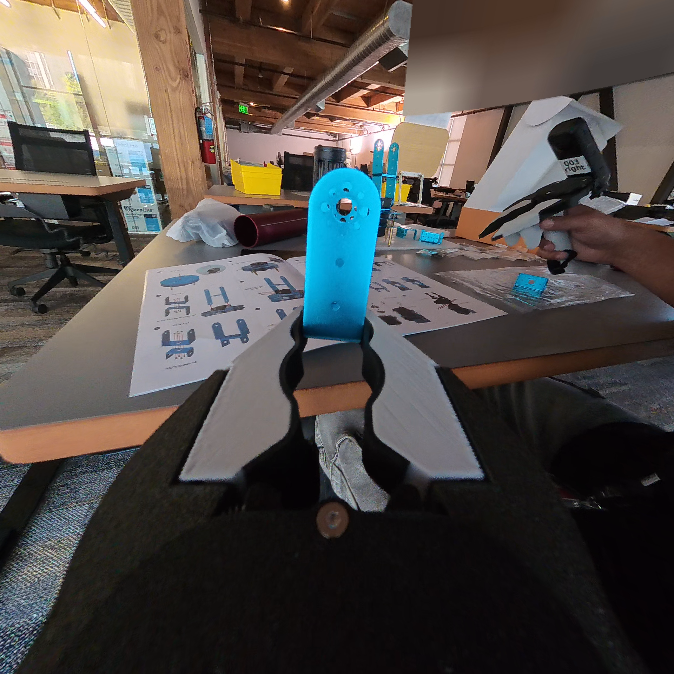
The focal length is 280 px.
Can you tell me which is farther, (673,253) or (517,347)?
(673,253)

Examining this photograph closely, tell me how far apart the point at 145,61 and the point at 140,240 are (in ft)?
6.381

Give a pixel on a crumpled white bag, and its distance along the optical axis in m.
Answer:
(204, 224), 0.502 m

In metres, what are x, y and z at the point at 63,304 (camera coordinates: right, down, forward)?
(-1.746, -0.205, 1.804)

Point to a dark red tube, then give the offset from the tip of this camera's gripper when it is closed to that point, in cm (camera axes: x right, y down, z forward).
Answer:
[270,230], offset (-13.3, -19.6, 40.8)

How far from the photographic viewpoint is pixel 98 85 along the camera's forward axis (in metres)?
3.067

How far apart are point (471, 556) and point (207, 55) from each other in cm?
715.9

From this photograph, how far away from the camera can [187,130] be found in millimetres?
2156

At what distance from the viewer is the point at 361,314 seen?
118mm

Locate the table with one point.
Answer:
[91,372]

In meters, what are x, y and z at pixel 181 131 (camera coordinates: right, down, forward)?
(-1.182, -1.560, 2.146)

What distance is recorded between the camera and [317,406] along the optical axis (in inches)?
8.81

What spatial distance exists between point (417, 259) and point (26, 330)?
207.4cm

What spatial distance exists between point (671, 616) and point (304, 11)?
22.566ft

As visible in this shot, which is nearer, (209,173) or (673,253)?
(673,253)

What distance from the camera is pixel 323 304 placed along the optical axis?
11.4 cm

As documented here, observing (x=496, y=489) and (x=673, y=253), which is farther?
(x=673, y=253)

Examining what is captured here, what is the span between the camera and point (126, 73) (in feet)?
10.169

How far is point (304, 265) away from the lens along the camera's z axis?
0.466 meters

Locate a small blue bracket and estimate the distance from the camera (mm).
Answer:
(529, 282), 472 mm

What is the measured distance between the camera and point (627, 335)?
34.6 centimetres
